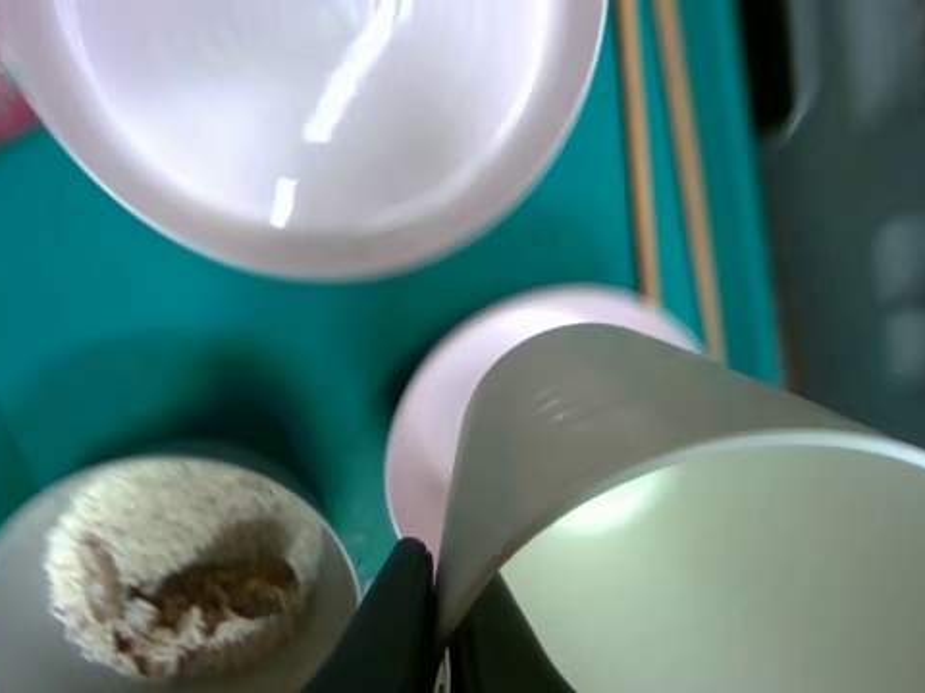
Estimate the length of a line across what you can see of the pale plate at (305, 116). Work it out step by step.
Physical size ≈ 16.0 cm
Edges: (56, 140), (563, 140)
Apparent size = 563 - 56 = 507 px
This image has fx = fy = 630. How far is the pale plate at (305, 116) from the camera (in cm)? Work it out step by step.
Depth = focal length · physical size / apparent size = 630 · 16.0 / 507 = 19.9 cm
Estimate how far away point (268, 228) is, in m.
0.215
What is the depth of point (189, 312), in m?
0.223
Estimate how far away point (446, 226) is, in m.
0.219
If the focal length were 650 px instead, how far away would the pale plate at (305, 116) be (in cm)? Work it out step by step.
Depth = focal length · physical size / apparent size = 650 · 16.0 / 507 = 20.5 cm
